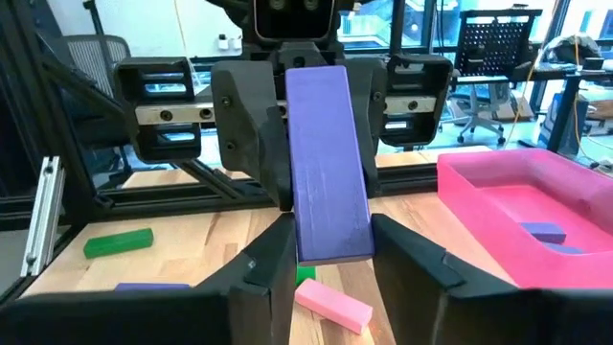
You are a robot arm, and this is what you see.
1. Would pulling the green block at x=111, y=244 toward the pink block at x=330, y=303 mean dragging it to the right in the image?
yes
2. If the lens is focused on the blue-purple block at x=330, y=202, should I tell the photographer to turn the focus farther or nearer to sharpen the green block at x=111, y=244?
farther
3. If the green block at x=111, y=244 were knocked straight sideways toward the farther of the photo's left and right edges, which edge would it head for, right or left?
right
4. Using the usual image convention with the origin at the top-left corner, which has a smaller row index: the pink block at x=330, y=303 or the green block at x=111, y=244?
the green block
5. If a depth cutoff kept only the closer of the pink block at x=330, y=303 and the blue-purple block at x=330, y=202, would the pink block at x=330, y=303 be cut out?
yes
